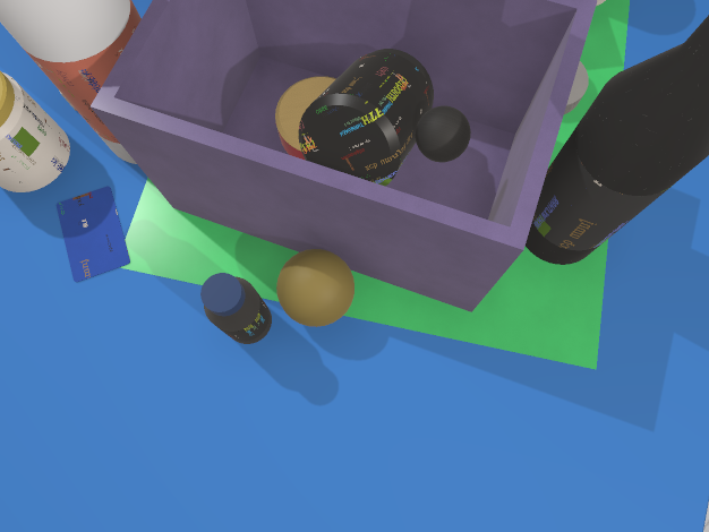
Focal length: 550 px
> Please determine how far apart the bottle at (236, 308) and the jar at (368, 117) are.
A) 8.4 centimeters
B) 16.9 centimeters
B)
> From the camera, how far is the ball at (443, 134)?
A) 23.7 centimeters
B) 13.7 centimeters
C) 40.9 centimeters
C)
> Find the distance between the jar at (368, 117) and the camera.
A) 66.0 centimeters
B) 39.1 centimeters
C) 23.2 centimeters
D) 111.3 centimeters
B)
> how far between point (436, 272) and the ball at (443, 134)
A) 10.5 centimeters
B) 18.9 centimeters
A)
